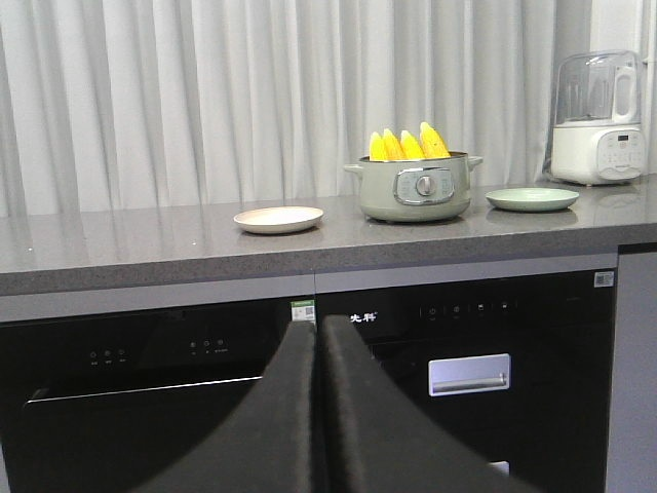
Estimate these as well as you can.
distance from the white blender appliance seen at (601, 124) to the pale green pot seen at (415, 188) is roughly 699 mm
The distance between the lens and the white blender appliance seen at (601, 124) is 1369 mm.
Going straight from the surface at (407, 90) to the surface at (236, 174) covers 552 mm.
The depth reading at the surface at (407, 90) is 1490 mm.
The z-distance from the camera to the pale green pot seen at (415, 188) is 999 mm.
